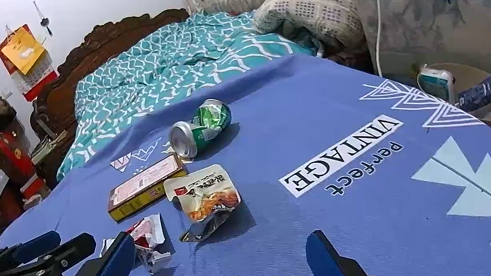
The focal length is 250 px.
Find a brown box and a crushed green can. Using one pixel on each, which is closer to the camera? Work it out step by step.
Brown box: at (143, 189), depth ≈ 31.7 cm
Crushed green can: at (190, 138), depth ≈ 35.0 cm
Comparison: 31.7 < 35.0
Closer to the camera: brown box
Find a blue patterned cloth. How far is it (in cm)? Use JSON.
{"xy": [192, 55], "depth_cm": 111.5}
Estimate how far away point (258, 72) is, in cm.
51.9
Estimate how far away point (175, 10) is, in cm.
204.0
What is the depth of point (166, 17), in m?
2.009
